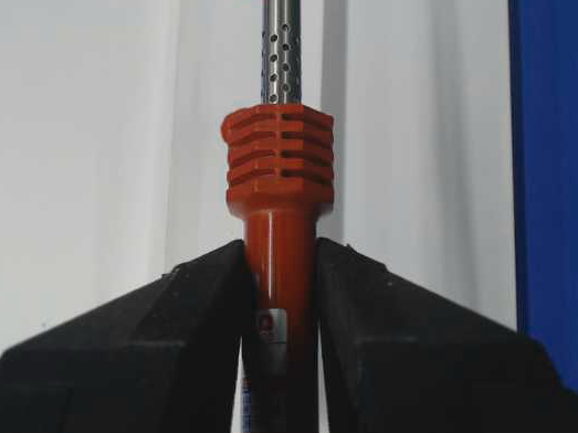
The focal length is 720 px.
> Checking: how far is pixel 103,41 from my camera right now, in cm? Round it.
Looks like 29 centimeters.
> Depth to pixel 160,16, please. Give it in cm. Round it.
29 centimeters, roughly.
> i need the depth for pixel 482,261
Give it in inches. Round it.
11 inches or so.
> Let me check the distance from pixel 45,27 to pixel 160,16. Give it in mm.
About 46 millimeters.
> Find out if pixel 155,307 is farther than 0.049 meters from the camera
yes
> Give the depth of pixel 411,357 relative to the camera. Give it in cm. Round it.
Somewhere near 8 centimeters.
